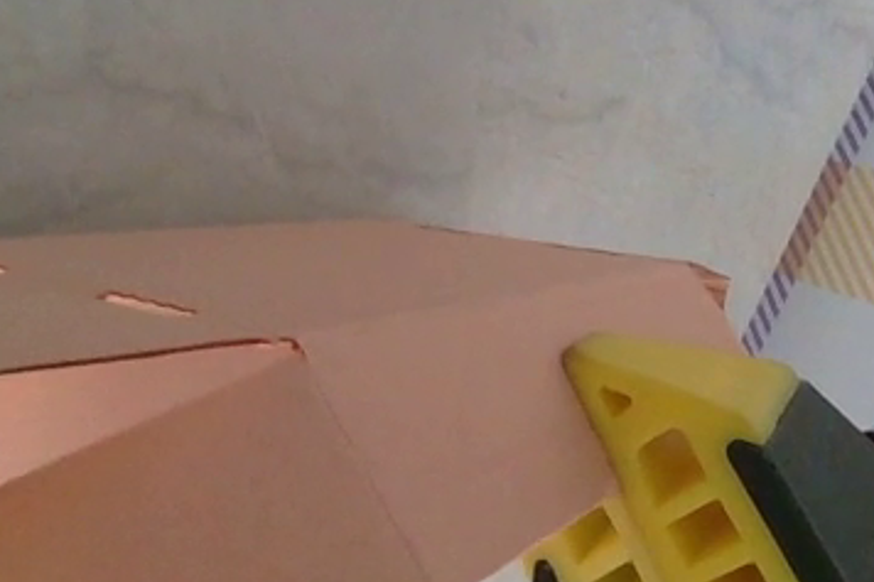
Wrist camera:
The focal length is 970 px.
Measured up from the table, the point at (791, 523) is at 0.185 m.
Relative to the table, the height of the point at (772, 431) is 0.176 m.
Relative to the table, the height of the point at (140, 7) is 0.000 m.
